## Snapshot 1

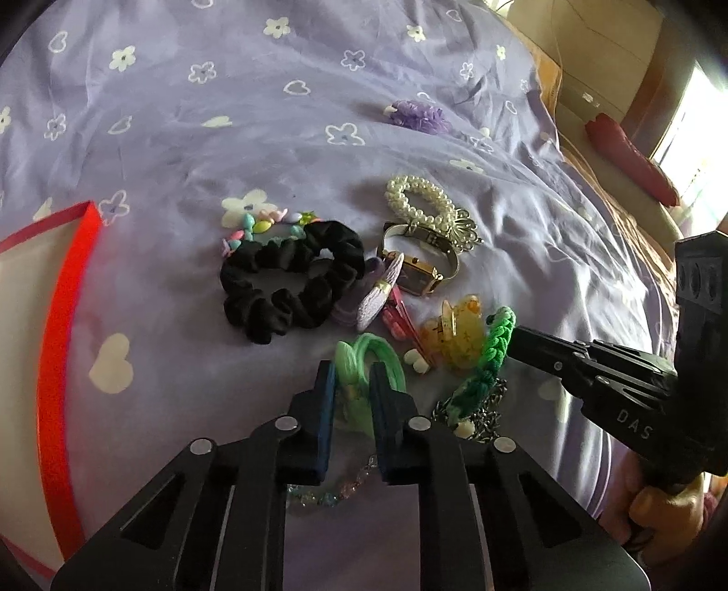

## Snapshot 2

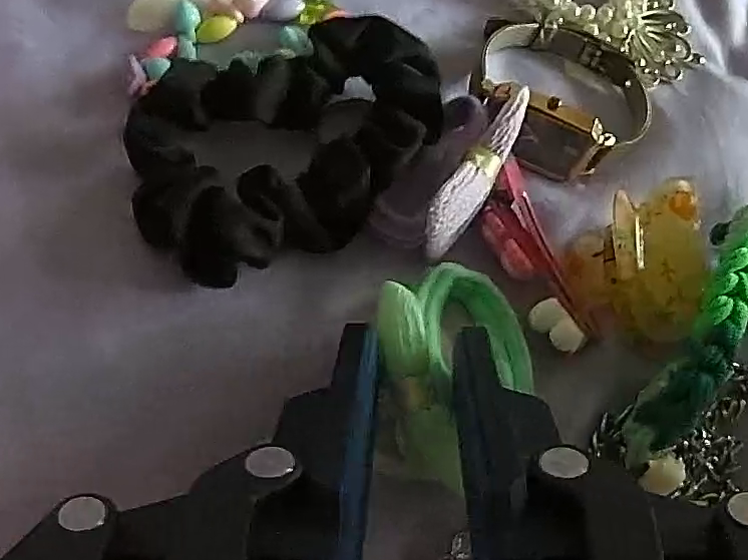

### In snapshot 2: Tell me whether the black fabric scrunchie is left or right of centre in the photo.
Left.

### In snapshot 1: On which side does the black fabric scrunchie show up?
Left.

